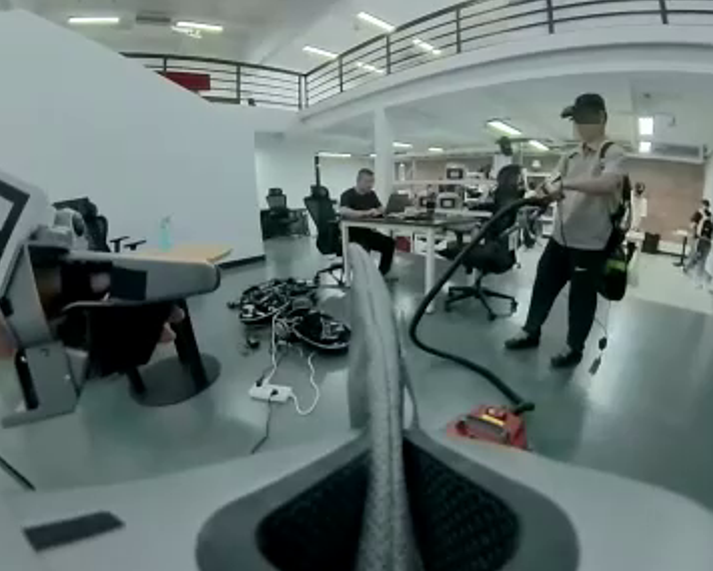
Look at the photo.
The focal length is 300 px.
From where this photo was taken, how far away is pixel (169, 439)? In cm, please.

126.8 centimetres

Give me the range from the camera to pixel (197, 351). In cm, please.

164.7 centimetres

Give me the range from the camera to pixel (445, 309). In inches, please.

101.6 inches

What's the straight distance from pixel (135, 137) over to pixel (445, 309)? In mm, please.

3959 millimetres

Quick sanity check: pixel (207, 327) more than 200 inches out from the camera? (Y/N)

N

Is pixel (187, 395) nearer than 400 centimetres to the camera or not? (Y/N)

Y

